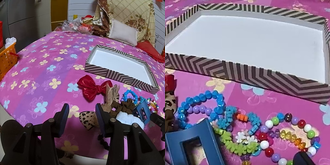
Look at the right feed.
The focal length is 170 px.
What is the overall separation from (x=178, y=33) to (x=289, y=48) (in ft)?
0.828

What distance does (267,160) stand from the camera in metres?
0.160

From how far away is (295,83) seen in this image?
0.202m

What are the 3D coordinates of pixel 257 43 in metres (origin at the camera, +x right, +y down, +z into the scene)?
(0.020, -0.076, 0.312)

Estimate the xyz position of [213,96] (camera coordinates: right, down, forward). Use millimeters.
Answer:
(-47, 18, 220)

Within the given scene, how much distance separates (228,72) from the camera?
22.9 centimetres

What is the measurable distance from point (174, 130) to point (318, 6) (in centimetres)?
55.4

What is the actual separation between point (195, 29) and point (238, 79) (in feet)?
0.700

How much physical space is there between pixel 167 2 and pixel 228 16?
0.412 meters

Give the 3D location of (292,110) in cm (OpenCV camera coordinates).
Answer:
(5.7, 3.5, 20.5)

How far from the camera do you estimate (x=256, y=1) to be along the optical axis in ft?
1.532

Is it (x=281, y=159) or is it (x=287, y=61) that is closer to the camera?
(x=281, y=159)

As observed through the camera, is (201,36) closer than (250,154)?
No

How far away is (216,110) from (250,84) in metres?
0.066

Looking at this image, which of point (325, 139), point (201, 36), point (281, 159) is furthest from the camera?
point (201, 36)

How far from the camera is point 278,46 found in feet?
0.989

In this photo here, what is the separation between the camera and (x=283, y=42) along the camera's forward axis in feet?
1.030

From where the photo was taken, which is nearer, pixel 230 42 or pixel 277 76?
pixel 277 76

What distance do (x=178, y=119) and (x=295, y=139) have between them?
0.142 metres

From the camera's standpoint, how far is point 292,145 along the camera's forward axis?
0.171 m

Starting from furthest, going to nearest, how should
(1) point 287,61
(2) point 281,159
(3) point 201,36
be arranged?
(3) point 201,36, (1) point 287,61, (2) point 281,159

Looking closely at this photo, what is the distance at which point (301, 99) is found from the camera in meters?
0.217

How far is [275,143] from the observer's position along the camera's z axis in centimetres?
17.3
